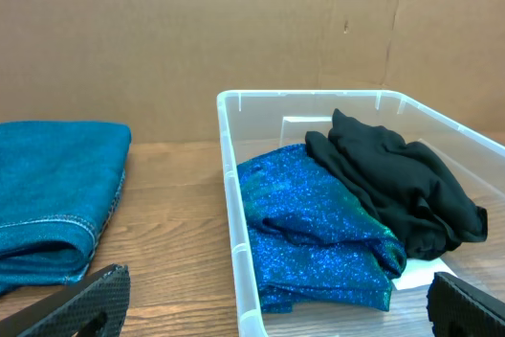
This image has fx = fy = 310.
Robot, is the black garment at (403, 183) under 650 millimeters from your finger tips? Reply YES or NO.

YES.

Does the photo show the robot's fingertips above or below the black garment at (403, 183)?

Below.

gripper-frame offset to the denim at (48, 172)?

Left 277 millimeters, down 90 millimeters, forward 261 millimeters.

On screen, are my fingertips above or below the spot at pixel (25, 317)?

Above.

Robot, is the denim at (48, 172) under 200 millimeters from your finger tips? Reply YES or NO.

NO.

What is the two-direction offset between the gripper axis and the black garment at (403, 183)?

Right 130 millimeters, down 78 millimeters.

